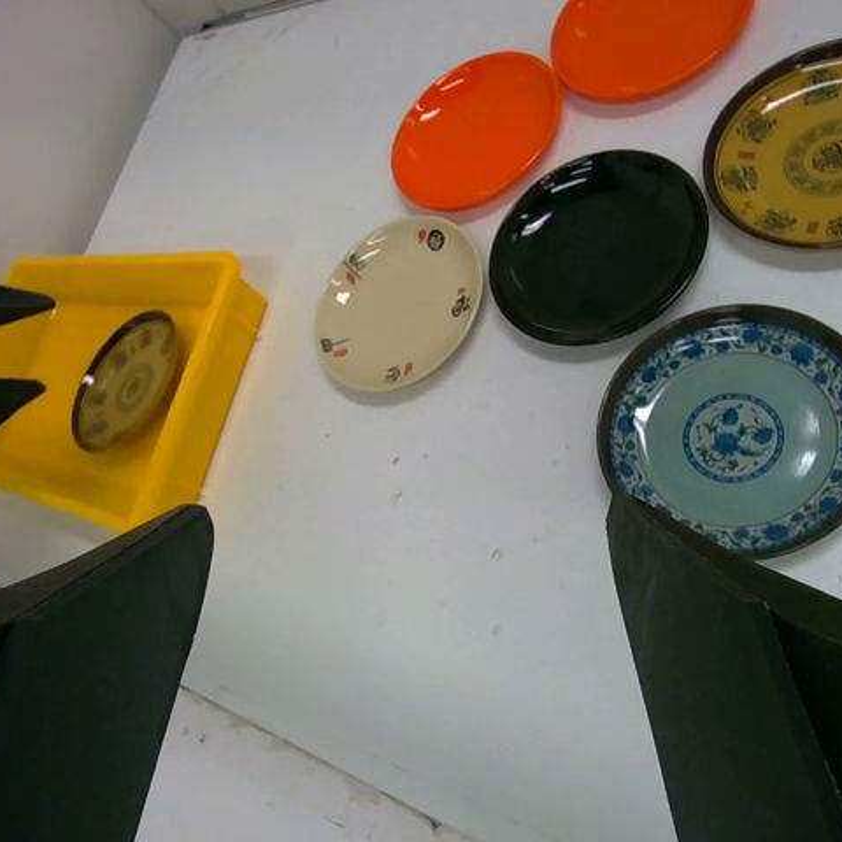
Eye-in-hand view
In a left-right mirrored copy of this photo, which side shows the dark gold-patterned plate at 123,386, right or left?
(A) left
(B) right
B
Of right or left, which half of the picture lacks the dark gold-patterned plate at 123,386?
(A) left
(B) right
B
